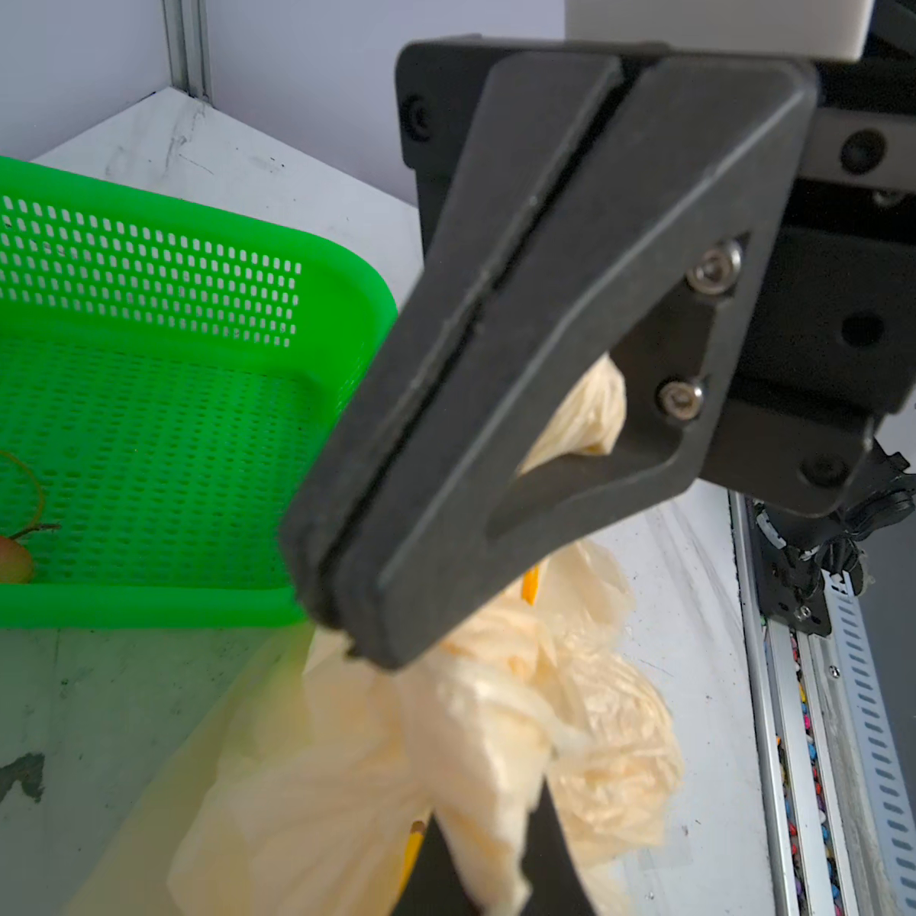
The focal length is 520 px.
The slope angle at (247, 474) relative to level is 3 degrees.
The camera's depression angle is 51 degrees.
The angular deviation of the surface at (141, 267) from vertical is 11 degrees.
